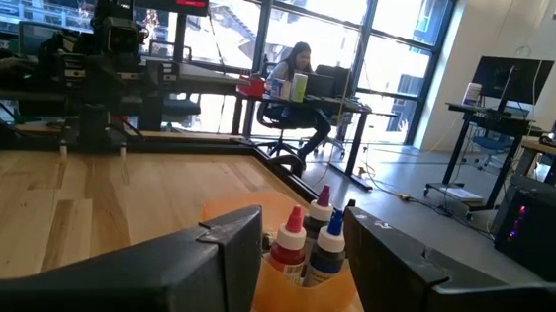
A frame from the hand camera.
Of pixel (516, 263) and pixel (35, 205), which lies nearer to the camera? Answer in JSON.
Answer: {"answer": "pixel (35, 205)"}
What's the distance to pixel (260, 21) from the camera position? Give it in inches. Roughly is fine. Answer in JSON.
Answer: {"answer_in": 141}
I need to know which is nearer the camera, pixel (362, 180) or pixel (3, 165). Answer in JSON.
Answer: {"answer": "pixel (3, 165)"}
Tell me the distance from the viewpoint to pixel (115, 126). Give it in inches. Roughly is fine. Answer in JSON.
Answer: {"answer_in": 26}
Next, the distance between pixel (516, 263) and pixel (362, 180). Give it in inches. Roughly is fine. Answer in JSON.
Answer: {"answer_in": 56}
